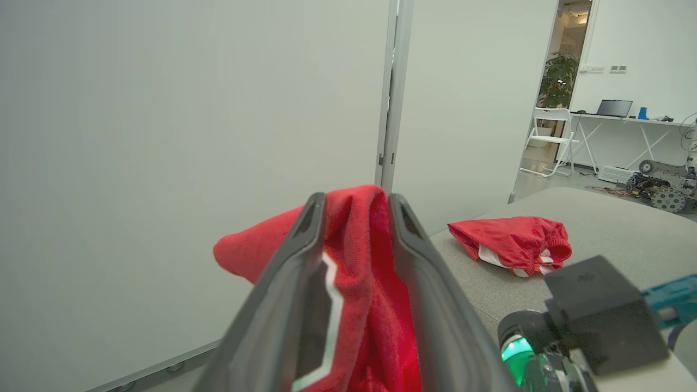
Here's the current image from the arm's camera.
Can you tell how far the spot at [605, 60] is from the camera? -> 3.132 m.
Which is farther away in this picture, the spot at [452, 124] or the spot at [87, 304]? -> The spot at [452, 124].
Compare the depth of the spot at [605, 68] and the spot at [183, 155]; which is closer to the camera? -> The spot at [183, 155].
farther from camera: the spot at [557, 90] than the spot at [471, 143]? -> Yes.
